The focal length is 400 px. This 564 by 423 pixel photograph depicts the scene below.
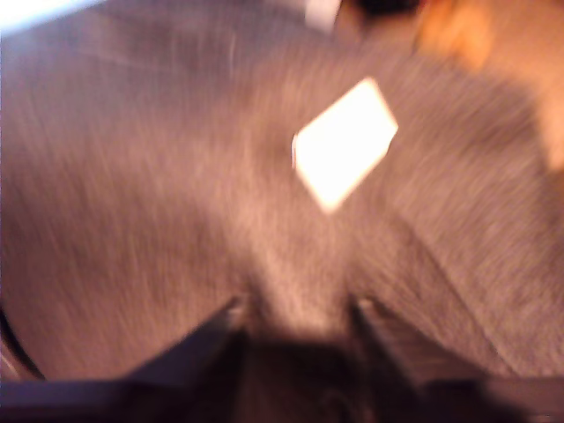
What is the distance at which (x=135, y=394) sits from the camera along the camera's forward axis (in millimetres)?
62

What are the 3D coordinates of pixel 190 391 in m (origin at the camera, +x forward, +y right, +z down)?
(0.083, -0.020, 0.036)

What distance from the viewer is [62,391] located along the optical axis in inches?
2.30

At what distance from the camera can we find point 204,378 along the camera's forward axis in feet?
0.295

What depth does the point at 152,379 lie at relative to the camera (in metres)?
0.080

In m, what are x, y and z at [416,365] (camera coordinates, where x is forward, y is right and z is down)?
(0.086, 0.027, 0.032)

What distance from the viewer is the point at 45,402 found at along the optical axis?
55 mm

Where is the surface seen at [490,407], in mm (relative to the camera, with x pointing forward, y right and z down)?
(59, 30, 28)

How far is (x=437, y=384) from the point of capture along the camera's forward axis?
0.253 feet

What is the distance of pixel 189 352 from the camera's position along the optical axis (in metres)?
0.092

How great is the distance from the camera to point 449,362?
8.7 centimetres

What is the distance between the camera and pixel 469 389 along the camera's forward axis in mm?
68
